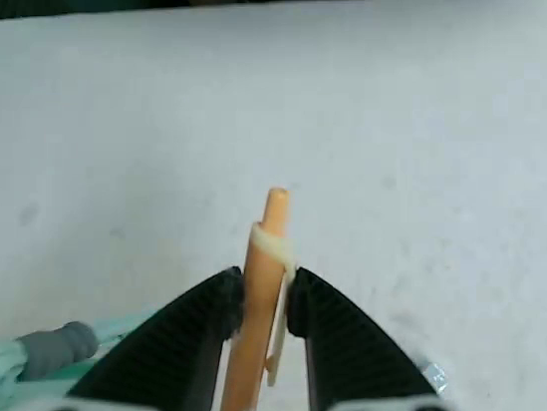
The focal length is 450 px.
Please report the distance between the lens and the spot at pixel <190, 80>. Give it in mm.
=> 405 mm.
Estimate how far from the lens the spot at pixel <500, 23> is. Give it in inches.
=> 14.0 in.
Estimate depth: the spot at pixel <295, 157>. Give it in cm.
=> 36.4 cm.
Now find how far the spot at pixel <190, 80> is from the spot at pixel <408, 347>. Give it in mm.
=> 282 mm.
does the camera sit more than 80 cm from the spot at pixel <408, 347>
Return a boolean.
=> False
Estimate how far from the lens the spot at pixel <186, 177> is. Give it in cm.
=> 38.1 cm.
